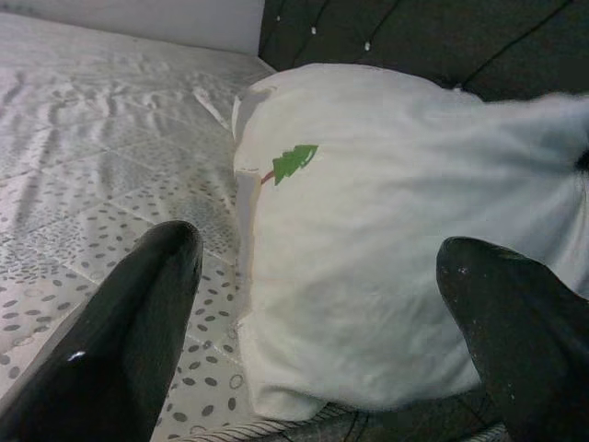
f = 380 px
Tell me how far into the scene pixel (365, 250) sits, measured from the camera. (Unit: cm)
20.7 centimetres
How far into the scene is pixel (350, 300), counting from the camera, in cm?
20.6 centimetres
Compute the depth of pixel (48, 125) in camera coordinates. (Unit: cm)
52.8 centimetres
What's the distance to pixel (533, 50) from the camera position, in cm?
49.5 centimetres
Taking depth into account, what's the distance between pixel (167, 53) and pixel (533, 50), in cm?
93.8 centimetres
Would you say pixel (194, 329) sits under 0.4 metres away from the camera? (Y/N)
Y
